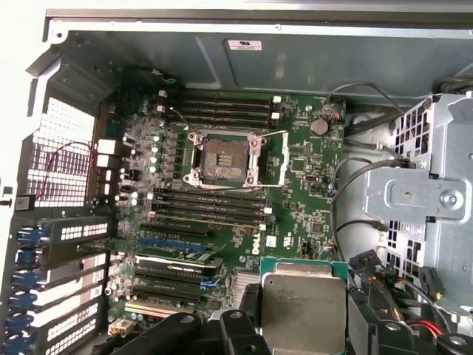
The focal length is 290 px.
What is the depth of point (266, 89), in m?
0.366
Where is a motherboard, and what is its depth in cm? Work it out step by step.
Position in the image: (225, 173)
Edge pixels: (116, 210), (328, 220)
Size in pixels = sqrt((328 - 116)^2 + (220 - 210)^2) = 212 px
True size ≈ 27.3 cm
Distance from the camera = focal length * true size / size in pixels = 290 * 27.3 / 212 = 37.3 cm
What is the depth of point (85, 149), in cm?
35.1
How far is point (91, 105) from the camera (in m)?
0.347
